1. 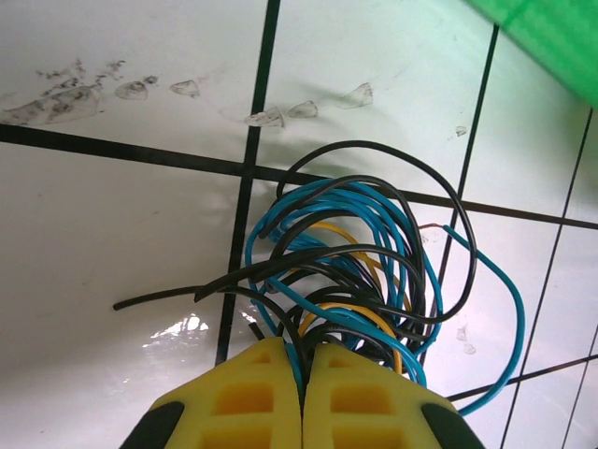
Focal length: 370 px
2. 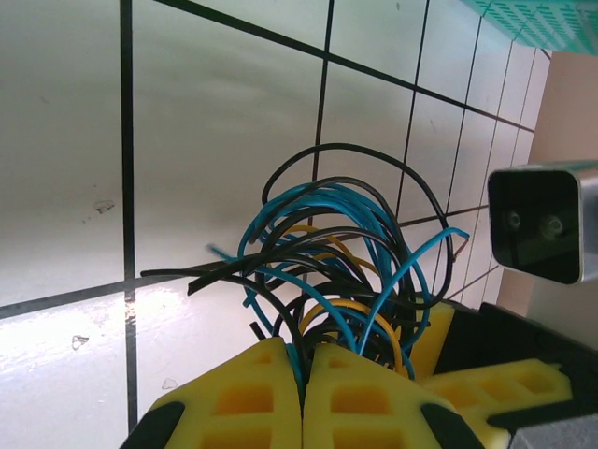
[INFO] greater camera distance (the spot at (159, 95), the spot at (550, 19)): the spot at (550, 19)
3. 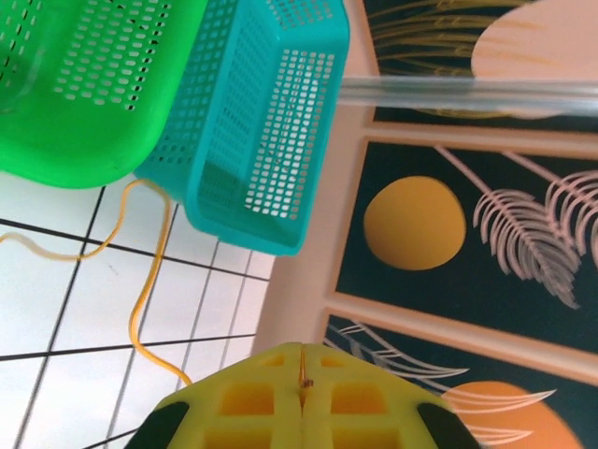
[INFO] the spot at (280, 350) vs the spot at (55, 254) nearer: the spot at (280, 350)
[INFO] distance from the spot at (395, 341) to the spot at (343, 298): 11.9 centimeters
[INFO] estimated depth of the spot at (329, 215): 73.8 centimeters
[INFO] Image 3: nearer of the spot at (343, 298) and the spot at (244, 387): the spot at (244, 387)
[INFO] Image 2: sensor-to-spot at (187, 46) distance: 13.3 centimeters
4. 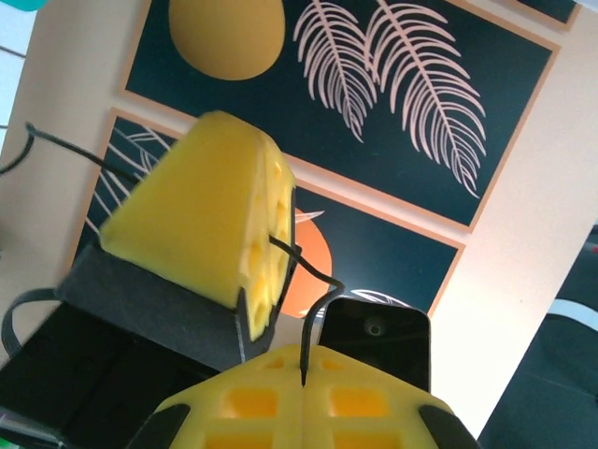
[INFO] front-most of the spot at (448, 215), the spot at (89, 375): the spot at (89, 375)
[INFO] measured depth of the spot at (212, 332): 9.3 centimeters
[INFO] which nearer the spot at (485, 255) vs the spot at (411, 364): the spot at (411, 364)
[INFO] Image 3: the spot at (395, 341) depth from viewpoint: 64.4 centimeters
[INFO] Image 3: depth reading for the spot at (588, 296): 56.1 centimeters
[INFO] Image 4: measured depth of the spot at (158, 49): 56.5 centimeters
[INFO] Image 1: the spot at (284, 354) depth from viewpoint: 8.4 centimeters
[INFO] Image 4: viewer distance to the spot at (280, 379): 7.3 centimeters
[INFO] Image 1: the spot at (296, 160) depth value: 11.6 centimeters
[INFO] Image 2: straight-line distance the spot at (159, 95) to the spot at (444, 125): 24.9 centimeters
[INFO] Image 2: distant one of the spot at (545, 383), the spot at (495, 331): the spot at (495, 331)
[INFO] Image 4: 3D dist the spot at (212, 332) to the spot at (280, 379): 2.8 centimeters
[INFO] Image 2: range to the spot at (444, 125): 30.6 centimeters
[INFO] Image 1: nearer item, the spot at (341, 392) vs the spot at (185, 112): the spot at (341, 392)
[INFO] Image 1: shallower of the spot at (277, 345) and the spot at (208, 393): the spot at (208, 393)
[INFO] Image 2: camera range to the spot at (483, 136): 38.3 centimeters
